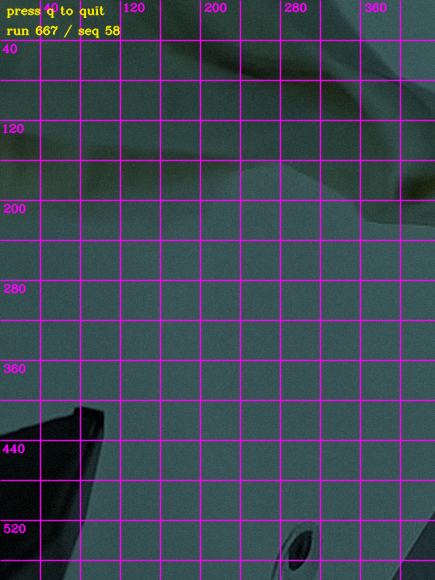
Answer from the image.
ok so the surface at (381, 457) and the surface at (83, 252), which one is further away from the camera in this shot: The surface at (381, 457).
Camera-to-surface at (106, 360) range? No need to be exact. 262 mm.
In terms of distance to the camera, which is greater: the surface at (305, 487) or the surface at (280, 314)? The surface at (305, 487).
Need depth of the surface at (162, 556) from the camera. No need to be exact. 321 mm.
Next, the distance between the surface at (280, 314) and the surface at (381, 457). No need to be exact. 211 mm.
